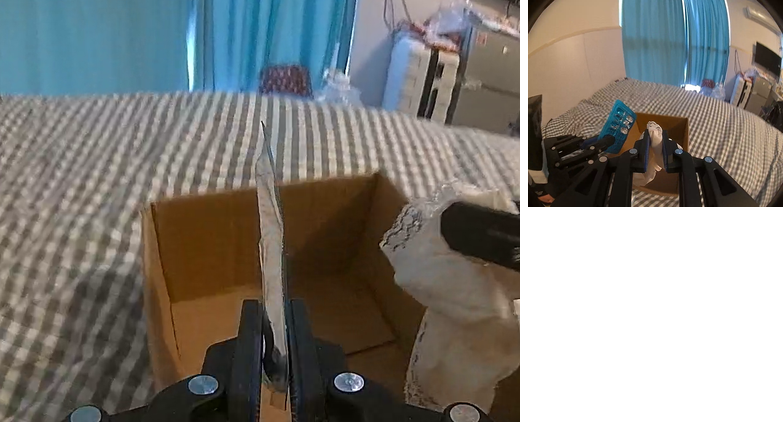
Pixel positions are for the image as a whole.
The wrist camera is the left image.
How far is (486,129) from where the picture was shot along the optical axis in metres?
1.661

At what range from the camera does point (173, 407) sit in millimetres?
63

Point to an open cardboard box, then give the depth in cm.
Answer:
(217,280), 30.1 cm

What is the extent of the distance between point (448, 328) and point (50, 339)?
0.268m

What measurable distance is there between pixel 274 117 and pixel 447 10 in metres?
1.750

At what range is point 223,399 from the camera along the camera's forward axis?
68 mm

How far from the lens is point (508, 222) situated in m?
0.088

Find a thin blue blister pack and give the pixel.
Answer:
(270, 249)

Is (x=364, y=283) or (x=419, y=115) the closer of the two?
(x=364, y=283)

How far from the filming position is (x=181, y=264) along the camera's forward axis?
280 millimetres

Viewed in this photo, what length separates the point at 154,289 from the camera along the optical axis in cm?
20.3

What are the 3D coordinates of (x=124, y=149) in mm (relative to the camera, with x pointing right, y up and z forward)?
(-173, 78, 458)

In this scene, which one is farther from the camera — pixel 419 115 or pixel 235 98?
pixel 419 115

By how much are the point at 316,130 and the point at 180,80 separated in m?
1.680

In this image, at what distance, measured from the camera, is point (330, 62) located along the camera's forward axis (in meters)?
2.072

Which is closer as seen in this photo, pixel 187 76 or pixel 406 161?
pixel 406 161

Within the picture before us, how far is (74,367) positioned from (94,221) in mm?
155

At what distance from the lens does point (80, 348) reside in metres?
0.247

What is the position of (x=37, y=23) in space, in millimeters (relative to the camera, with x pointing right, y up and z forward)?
(-567, 474, 755)
